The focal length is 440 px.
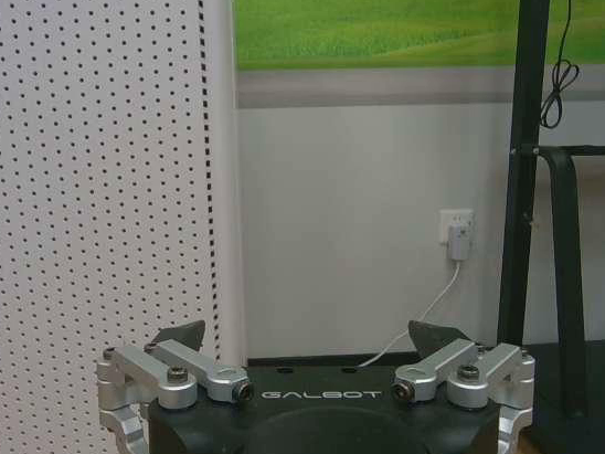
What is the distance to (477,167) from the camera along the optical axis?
1.086 meters

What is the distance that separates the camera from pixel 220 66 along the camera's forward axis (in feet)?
1.678

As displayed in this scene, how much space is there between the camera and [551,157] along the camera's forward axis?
84.6 cm

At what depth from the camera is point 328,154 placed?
1.052m

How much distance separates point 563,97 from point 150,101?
3.302 ft

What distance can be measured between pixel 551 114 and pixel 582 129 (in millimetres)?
92

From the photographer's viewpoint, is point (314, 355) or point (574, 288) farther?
point (314, 355)

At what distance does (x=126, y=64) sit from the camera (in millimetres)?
488

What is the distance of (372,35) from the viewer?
1.012 meters

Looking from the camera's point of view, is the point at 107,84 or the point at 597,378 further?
the point at 597,378

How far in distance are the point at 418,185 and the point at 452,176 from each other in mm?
85

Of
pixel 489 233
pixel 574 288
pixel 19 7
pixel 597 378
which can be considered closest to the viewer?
pixel 19 7

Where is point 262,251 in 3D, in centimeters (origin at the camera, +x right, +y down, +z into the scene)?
(-10.1, 6.1, 108.2)

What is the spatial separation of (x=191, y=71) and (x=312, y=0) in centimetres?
61.5

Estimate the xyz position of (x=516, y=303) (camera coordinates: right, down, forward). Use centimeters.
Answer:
(48.6, 17.4, 100.1)

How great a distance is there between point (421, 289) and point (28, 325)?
0.888 metres

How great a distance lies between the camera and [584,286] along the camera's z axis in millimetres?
1164

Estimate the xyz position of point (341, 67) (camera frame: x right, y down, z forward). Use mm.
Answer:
(92, -372, 1019)

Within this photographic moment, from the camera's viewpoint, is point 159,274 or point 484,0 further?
point 484,0

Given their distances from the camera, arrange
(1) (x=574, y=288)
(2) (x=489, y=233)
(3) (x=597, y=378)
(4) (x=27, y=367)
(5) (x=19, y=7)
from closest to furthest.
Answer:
(5) (x=19, y=7), (4) (x=27, y=367), (1) (x=574, y=288), (3) (x=597, y=378), (2) (x=489, y=233)

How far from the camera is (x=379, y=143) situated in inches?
41.61

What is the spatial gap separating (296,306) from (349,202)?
0.975 ft

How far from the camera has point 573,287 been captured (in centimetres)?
83.0
